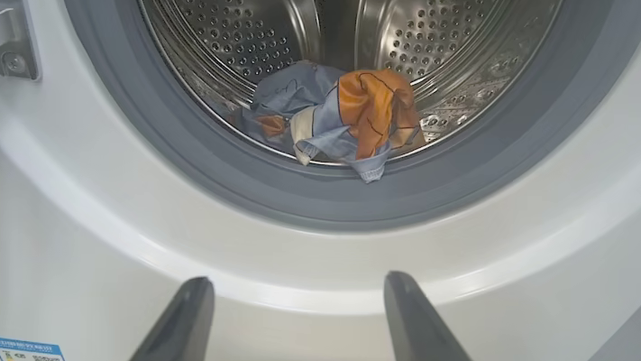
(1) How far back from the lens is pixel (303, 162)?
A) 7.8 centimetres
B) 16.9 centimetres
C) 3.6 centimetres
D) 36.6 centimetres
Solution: D)
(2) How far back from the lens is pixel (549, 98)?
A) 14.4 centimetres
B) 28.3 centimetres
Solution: B)
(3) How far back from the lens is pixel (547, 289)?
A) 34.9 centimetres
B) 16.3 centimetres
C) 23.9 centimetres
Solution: A)
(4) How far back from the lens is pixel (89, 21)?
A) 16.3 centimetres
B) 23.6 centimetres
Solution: B)
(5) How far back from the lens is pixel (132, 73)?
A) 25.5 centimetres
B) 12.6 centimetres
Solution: A)
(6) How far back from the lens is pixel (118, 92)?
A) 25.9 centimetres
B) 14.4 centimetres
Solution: A)
